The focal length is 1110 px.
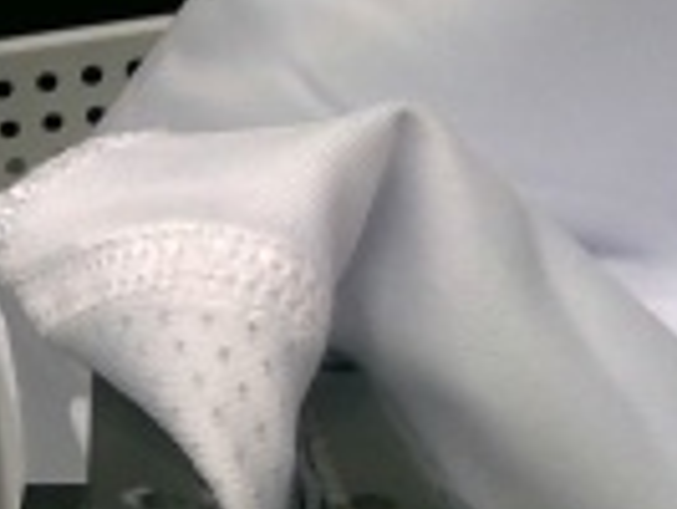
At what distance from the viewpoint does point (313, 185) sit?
102 mm

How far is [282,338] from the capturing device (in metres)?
0.093

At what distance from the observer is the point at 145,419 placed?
9.0 cm

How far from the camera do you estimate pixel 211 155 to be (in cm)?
10.8

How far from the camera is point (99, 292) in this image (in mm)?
94

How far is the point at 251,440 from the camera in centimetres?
8.8

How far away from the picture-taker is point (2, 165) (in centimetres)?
37.5

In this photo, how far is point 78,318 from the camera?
94 mm

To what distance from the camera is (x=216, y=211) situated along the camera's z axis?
3.91 inches
